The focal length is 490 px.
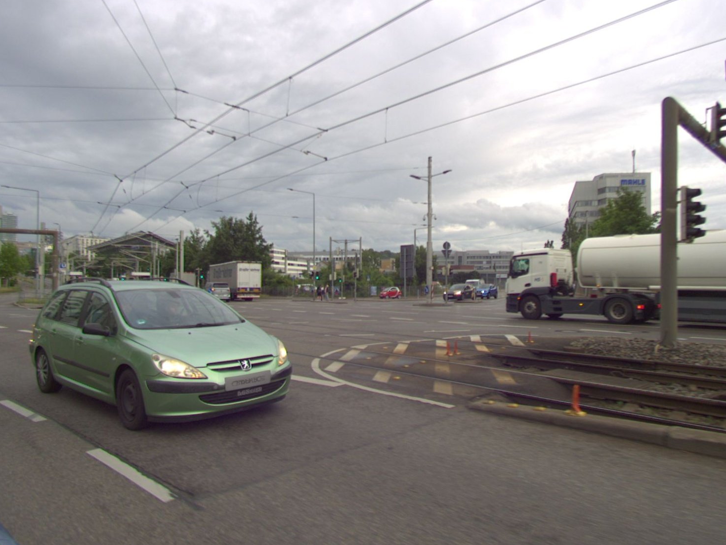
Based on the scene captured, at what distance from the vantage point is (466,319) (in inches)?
914

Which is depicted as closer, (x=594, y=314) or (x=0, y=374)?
(x=0, y=374)

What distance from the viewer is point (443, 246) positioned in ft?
125

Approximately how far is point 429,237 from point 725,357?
26925 mm

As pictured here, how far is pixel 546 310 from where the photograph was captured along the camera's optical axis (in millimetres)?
20744

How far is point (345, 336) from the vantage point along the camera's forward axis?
51.6 feet

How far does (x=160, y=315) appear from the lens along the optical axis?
303 inches

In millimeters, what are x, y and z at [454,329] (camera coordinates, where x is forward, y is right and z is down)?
(17643, 3292, 1982)

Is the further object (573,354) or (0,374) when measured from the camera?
(573,354)

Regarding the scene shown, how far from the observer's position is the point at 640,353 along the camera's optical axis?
416 inches

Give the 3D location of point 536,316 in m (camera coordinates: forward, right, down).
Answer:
(21.14, 7.52, 1.84)

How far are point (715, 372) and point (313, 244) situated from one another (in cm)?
4590

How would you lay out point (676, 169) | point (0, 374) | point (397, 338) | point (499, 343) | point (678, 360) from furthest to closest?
point (397, 338), point (499, 343), point (676, 169), point (678, 360), point (0, 374)

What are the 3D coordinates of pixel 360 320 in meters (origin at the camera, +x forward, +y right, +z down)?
(22.58, -0.13, 2.14)

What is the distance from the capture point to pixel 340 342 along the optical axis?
536 inches

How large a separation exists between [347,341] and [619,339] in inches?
275

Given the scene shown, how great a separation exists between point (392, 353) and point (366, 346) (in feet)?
5.12

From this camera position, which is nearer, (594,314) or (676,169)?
(676,169)

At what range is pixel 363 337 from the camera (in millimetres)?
15223

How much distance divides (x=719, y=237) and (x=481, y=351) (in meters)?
11.1

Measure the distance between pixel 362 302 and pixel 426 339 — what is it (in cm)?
4054

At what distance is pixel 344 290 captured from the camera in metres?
68.8

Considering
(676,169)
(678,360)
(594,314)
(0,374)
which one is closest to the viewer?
(0,374)
